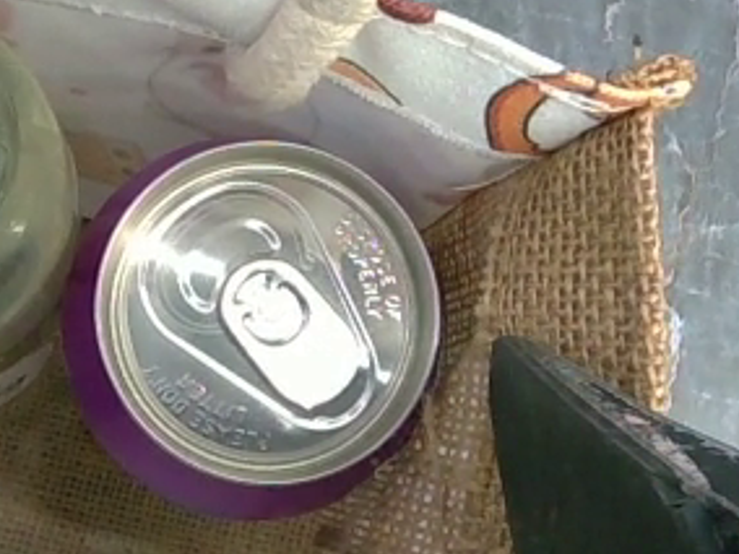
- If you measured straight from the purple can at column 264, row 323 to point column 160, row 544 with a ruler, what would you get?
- approx. 11.6 cm
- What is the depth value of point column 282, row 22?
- approx. 13.2 cm
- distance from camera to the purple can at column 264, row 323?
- approx. 15.8 cm
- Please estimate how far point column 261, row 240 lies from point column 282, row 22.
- approx. 3.9 cm
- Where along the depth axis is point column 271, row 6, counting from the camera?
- approx. 13.3 cm
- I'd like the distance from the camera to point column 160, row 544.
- approx. 25.1 cm
